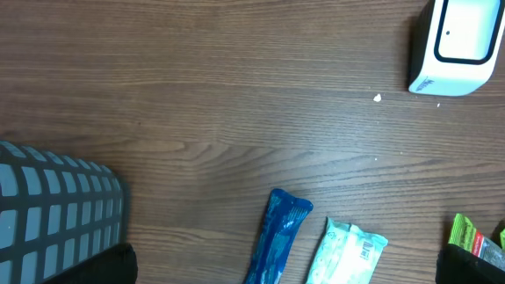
remaining gripper advance to the teal packet at 349,250:
8.3 in
tool tip to the long blue packet at 290,209:
11.2 in
the teal packet at 349,250 L/R of the fingertips:
right
